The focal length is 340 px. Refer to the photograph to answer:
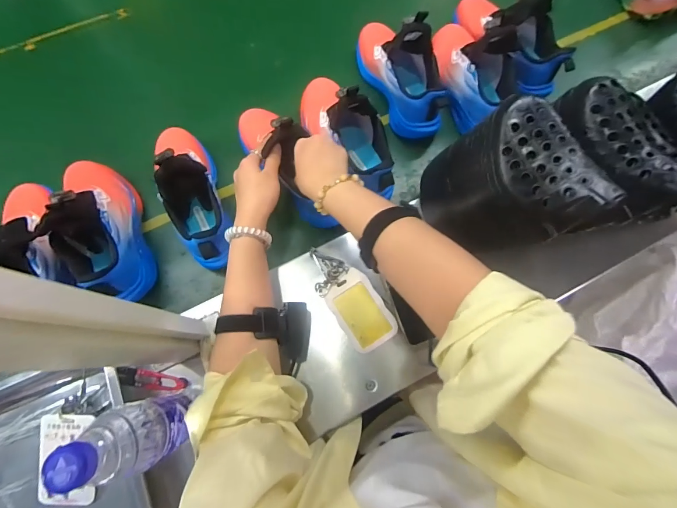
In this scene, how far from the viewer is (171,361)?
1.523 ft

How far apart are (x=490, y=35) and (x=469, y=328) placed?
1.603 ft

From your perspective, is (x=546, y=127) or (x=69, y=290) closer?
(x=69, y=290)

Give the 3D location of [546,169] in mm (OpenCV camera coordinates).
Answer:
(204, -83, 336)

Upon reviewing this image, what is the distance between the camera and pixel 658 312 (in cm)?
64.9

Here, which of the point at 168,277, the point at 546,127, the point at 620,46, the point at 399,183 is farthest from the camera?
the point at 620,46

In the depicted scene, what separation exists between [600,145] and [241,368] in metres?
0.421

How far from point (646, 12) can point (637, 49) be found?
0.068 m

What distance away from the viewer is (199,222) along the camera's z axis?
1.728 ft

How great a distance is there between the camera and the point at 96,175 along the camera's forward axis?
0.530 m

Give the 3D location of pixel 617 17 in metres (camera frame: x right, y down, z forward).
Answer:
(0.586, -0.497, 0.719)

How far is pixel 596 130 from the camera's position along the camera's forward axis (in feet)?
1.140

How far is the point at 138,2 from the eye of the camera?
762 mm

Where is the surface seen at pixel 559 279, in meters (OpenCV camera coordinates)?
(0.348, 0.040, 0.540)

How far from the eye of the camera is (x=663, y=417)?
18.4 centimetres

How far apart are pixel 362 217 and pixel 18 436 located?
52.6 centimetres

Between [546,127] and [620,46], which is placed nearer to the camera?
[546,127]

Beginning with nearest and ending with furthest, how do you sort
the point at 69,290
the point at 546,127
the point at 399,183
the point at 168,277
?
1. the point at 69,290
2. the point at 546,127
3. the point at 168,277
4. the point at 399,183

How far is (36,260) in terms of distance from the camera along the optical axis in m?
0.449

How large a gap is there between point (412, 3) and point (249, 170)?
791mm

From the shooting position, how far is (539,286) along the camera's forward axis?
1.763ft

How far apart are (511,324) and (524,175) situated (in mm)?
179
